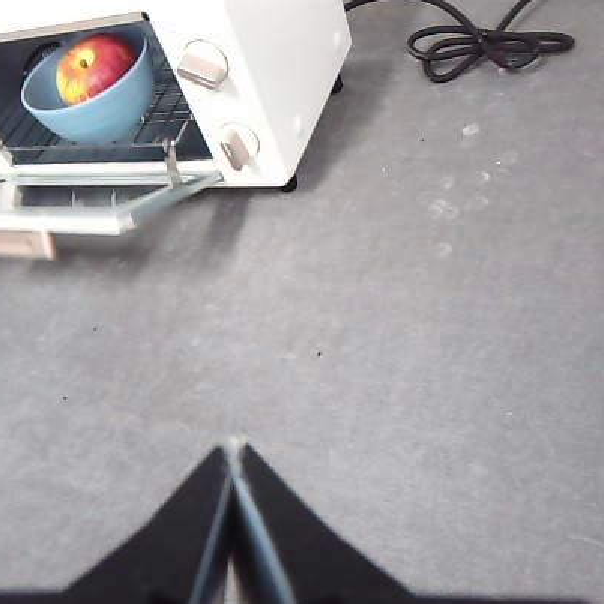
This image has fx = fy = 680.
For the apple at [92, 66] to be centred across the width of the image, it must move to the right.
For the apple at [92, 66] to end up where the blue bowl at [105, 116] is, the camera-frame move is 1.0 centimeters to the right, 3.9 centimeters down and 0.4 centimeters forward.
